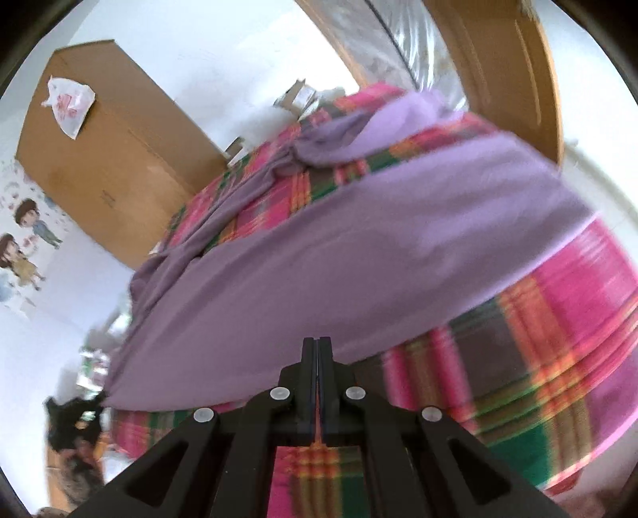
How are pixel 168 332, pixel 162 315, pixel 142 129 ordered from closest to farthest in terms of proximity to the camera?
pixel 168 332
pixel 162 315
pixel 142 129

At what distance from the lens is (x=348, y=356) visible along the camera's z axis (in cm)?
14.9

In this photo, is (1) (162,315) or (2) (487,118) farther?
(2) (487,118)

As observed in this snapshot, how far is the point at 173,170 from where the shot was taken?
3.049 feet

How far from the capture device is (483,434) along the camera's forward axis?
8.0cm

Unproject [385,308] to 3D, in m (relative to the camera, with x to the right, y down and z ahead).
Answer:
(0.044, 0.018, 0.151)

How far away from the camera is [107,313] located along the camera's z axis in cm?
109.1

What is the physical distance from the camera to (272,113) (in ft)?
4.037

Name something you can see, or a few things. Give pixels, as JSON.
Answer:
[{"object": "wardrobe", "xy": [120, 159]}]

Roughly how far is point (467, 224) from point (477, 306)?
0.204 ft

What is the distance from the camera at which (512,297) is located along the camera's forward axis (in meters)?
0.107

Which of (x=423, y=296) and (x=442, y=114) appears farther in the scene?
(x=442, y=114)

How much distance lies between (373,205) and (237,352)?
0.583 feet

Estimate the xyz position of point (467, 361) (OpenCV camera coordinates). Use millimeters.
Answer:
(80, 43, 107)

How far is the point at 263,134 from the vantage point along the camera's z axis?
133.7 cm

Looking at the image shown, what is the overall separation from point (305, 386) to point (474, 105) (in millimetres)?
2115

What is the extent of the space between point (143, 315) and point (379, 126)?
494 mm

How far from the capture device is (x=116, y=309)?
116.6 centimetres
